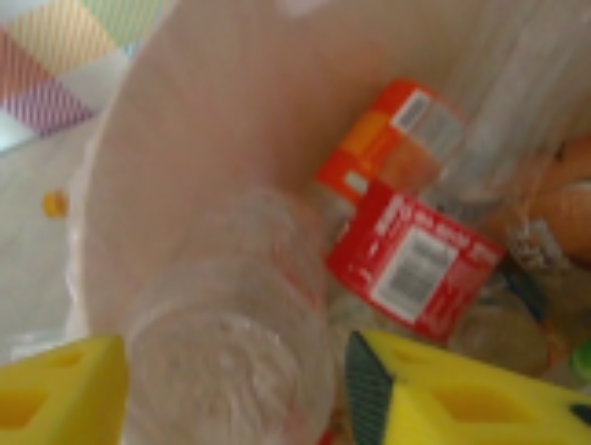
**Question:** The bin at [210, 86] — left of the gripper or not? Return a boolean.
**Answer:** True

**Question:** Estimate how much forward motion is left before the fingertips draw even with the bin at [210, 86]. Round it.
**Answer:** 15 centimeters

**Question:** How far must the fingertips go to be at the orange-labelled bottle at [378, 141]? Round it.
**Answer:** 20 centimeters

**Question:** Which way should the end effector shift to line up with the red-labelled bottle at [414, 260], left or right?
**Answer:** Right

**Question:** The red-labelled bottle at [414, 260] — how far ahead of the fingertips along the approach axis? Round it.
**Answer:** 9 centimeters

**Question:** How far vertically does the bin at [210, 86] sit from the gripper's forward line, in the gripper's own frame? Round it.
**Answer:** 1 centimeter up

